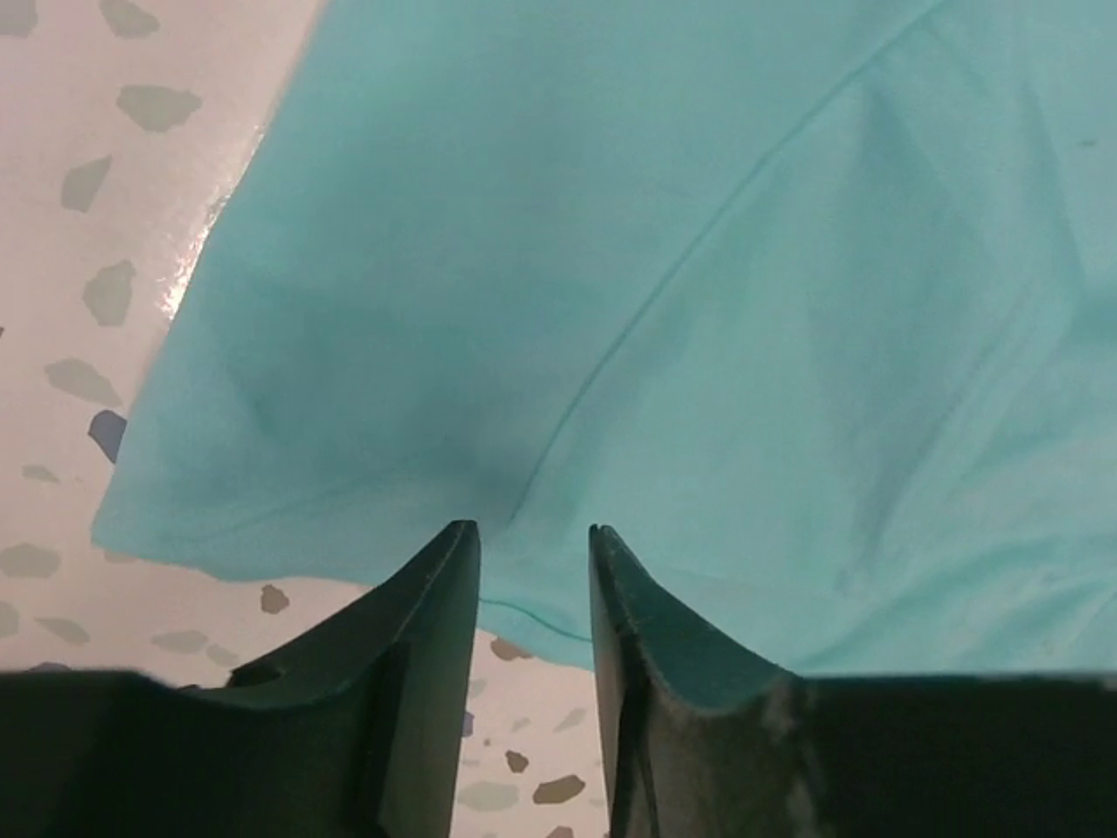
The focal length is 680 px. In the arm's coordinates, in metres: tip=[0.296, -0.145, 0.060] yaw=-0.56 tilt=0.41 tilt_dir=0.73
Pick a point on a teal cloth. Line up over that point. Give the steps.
Teal cloth: pixel (739, 283)
Where the gripper would land: (517, 434)
Gap right in the image ≈ 0.061 m
Gap up in the image ≈ 0.042 m
Image right, in the arm's axes = (cos(yaw), sin(yaw)) = (cos(-0.56), sin(-0.56)) = (0.847, -0.531)
Image up, in the arm's axes = (-sin(yaw), cos(yaw)) = (0.531, 0.847)
Move = gap right * image right + gap up * image up = 0.061 * (0.847, -0.531) + 0.042 * (0.531, 0.847) = (0.074, 0.003) m
New position = tip + move = (0.296, -0.145) + (0.074, 0.003) = (0.370, -0.142) m
Distance to move = sqrt(0.074^2 + 0.003^2) = 0.074 m
Already lined up (within 0.02 m)? 0.074 >= 0.02, so no
